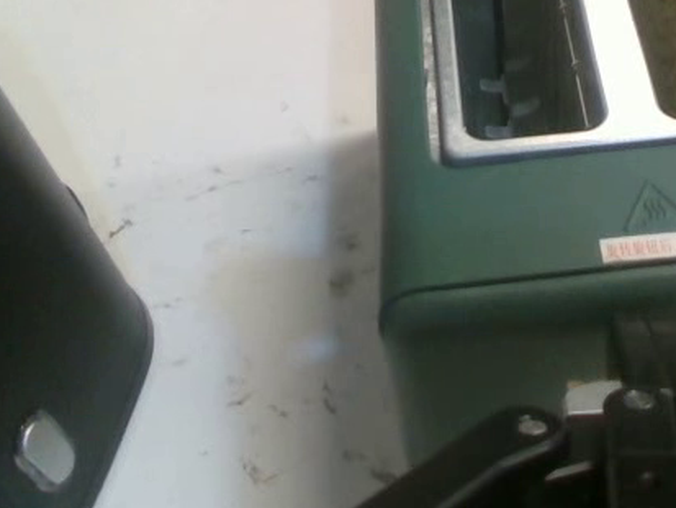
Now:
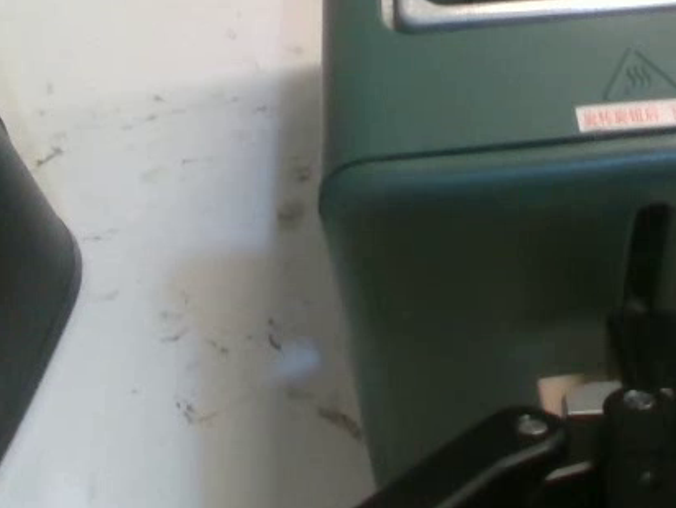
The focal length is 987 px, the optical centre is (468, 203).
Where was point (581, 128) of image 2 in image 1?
[604, 259]
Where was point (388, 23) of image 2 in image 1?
[435, 157]
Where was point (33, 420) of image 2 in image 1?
[114, 480]
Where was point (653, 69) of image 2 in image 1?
[668, 202]
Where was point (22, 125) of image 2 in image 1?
[94, 198]
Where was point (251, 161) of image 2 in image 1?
[303, 230]
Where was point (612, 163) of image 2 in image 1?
[632, 289]
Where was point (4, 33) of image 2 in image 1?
[74, 108]
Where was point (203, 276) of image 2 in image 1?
[263, 341]
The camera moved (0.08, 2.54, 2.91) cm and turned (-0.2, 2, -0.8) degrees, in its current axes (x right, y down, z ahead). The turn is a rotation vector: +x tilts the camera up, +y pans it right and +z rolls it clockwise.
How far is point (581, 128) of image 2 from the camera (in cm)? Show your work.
Same point in image 1: (604, 259)
Lens distortion: small
Corrected for the turn = (604, 259) rotated by (0.2, -2, 0.8) degrees = (568, 257)
Disparity in y = 257 - 128 = 129 px
Pixels from centre = 257 - 203 = 54 px
Depth = (focal length * move down - pixels from centre * move ahead) / disparity = (987 * 2.54 - 54 * 2.91) / 129 = (2506.98 - 157.14) / 129 = 2349.84 / 129 = 18.2 cm
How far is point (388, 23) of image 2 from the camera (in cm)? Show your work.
Same point in image 1: (435, 157)
Lens distortion: small
Corrected for the turn = (435, 157) rotated by (0.2, -2, 0.8) degrees = (401, 153)
Disparity in y = 153 - 23 = 130 px
Pixels from centre = 153 - 203 = -50 px
Depth = (focal length * move down - pixels from centre * move ahead) / disparity = (987 * 2.54 - (-50) * 2.91) / 130 = (2506.98 - (-145.5)) / 130 = 2652.48 / 130 = 20.4 cm
